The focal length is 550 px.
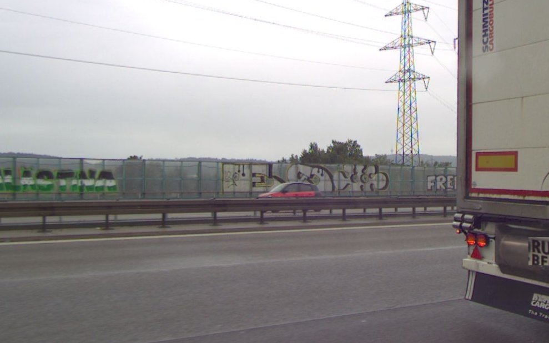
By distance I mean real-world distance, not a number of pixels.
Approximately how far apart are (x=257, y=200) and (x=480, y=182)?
431 inches

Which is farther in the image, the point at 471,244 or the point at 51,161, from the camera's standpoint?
the point at 51,161

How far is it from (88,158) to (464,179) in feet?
101

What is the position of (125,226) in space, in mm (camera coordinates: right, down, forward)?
(-3316, 1191, 12596)

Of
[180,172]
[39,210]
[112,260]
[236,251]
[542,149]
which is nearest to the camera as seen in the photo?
[542,149]

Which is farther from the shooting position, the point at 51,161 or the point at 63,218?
the point at 51,161

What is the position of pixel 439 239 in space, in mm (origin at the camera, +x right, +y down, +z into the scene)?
(1340, 532, 4325)

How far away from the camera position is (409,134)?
15.3ft

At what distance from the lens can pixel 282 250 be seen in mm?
9316

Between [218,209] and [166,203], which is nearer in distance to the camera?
[166,203]

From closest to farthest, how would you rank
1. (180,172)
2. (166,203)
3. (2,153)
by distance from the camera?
(166,203) → (2,153) → (180,172)

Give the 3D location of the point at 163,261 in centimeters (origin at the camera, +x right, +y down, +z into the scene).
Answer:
(-161, 127, 817)

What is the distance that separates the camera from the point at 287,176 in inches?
1491

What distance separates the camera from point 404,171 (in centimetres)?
471

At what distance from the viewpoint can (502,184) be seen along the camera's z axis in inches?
149

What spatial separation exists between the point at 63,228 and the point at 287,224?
5.04m

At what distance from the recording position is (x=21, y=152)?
1219 inches

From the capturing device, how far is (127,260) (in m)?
8.22

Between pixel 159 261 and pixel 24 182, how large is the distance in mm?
25756

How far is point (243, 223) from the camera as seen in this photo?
45.0 ft

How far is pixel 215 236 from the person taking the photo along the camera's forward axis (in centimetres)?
1102

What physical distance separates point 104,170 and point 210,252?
25.3 metres

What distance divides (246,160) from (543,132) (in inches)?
1305
